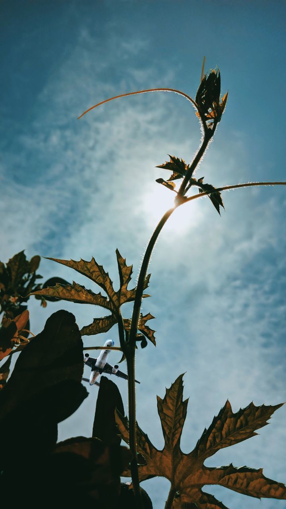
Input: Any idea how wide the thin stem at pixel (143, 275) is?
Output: Roughly 3 mm.
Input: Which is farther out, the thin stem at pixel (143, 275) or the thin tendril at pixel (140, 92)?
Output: The thin tendril.
